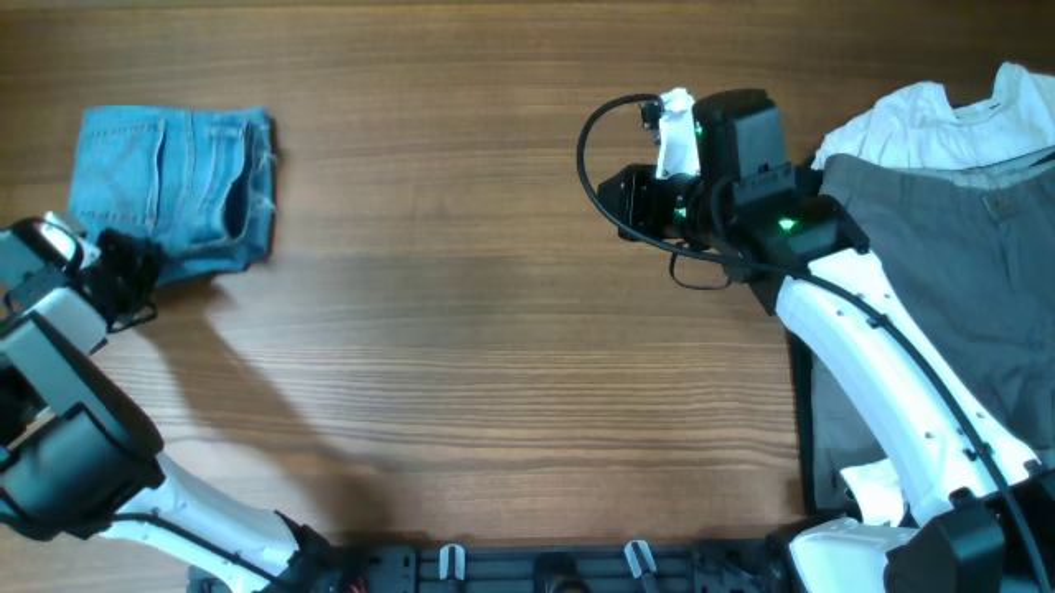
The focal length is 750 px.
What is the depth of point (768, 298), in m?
0.55
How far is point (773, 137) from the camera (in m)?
0.56
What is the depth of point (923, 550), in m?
0.42
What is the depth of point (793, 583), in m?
0.70
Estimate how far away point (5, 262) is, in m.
0.70
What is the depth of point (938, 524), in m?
0.40
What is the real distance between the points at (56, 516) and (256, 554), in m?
0.19
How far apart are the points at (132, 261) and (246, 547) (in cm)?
38.4
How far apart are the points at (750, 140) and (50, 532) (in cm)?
54.7
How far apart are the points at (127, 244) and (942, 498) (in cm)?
80.3
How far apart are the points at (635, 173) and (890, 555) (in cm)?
35.1
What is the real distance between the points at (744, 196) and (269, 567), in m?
0.51
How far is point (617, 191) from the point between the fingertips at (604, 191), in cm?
1.4
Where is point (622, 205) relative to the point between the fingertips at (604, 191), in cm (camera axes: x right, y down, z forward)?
1.7, 1.5, -1.0
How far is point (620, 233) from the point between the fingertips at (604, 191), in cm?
10.3
